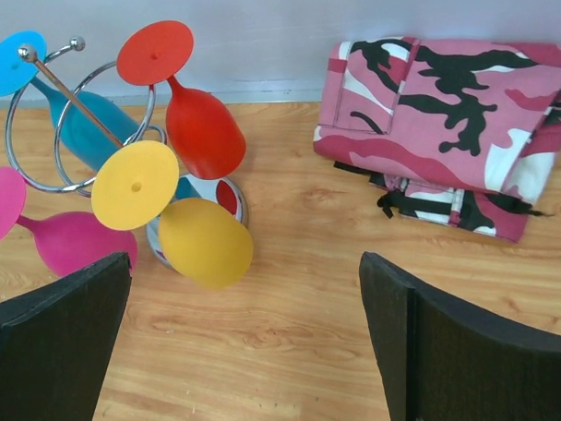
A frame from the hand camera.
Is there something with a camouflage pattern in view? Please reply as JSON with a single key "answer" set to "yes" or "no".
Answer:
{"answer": "yes"}
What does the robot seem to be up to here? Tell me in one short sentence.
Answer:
The gripper is open above a table with nothing in its grasp, so the exact task isn't clear.
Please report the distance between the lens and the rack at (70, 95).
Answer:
32.6 centimeters
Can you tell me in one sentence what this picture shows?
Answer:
Colourful goblet-shaped cups hang on a curved metal wire holder on a wooden surface, with a folded pink patterned fabric item nearby and two dark gripper fingers in the foreground.
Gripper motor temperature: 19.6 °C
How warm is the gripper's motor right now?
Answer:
19.6 °C
